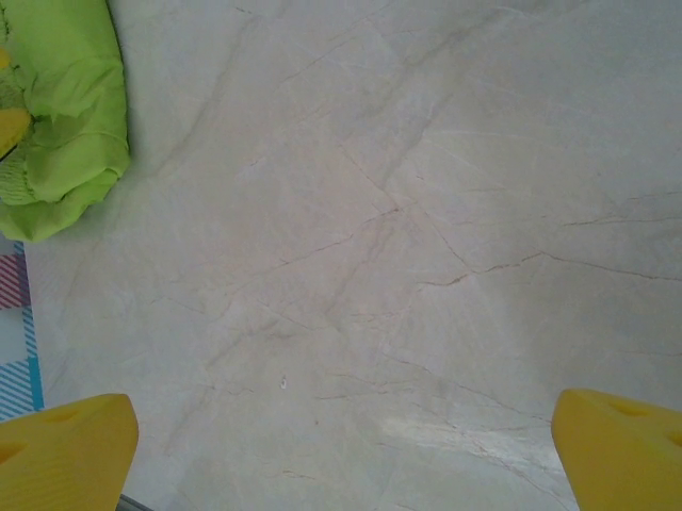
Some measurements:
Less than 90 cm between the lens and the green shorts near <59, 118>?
yes
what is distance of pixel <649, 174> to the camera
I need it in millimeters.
175
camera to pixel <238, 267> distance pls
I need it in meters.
0.335
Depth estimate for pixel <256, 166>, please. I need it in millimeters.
314
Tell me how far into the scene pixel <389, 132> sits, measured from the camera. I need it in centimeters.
24.6
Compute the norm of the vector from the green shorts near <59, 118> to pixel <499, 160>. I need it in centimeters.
43.4
